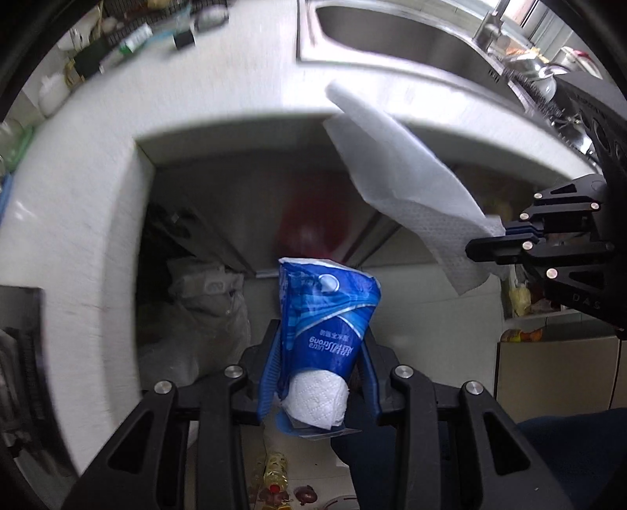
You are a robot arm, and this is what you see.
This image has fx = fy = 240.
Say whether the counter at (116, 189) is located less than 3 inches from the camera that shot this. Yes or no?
no
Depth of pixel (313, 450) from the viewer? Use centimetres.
Depth: 76 centimetres.
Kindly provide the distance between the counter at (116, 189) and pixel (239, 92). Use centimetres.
It comes to 14 centimetres.
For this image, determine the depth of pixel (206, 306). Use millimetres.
It's roughly 585 millimetres from the lens.
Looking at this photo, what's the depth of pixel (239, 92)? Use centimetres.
Pixel (239, 92) sits about 17 centimetres away.
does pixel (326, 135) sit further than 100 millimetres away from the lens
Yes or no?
yes
